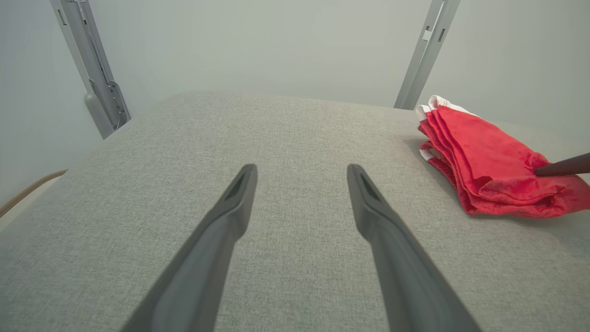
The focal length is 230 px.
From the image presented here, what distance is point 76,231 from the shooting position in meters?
0.192

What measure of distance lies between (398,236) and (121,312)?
193mm

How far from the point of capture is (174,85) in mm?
753

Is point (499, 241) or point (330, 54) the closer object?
point (499, 241)

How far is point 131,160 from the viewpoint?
26.8 cm

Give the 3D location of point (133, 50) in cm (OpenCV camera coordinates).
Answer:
(-51.1, -33.9, 69.0)

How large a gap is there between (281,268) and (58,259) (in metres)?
0.183

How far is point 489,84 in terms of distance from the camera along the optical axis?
0.701 meters

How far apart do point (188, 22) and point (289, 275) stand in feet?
2.420

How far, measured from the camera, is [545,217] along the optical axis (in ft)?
0.716

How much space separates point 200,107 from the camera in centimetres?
38.9

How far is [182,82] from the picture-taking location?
2.454 feet

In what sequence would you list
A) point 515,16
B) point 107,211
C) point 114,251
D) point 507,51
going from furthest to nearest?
point 507,51, point 515,16, point 107,211, point 114,251

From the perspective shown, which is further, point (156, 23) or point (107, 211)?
point (156, 23)

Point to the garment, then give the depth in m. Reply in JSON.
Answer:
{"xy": [483, 161], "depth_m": 0.246}

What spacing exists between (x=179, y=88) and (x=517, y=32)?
1053 mm

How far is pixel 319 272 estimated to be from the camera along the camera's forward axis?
18.0cm

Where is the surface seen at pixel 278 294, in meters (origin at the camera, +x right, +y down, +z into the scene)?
(-0.013, 0.103, 0.167)
